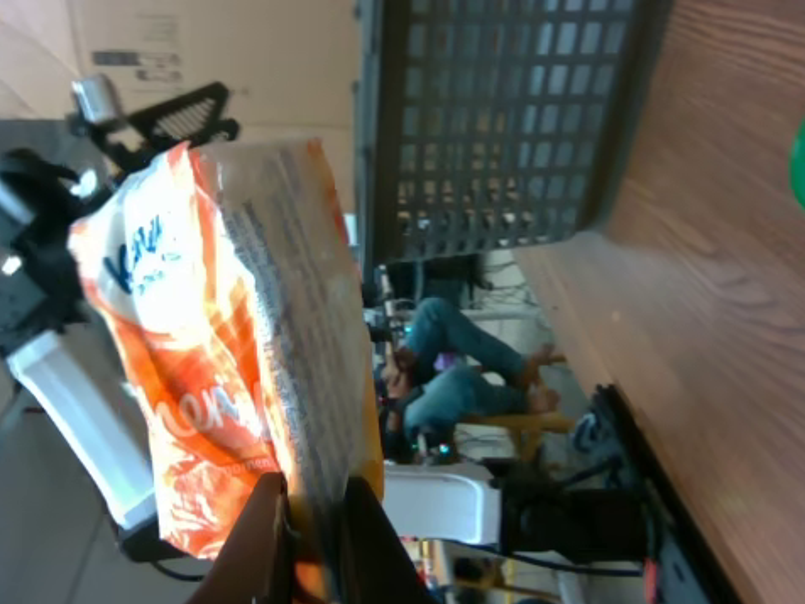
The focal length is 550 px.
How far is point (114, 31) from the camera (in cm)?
84.3
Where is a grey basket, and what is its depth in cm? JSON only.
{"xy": [491, 73], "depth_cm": 51.2}
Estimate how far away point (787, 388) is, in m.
0.365
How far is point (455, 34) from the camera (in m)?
0.488
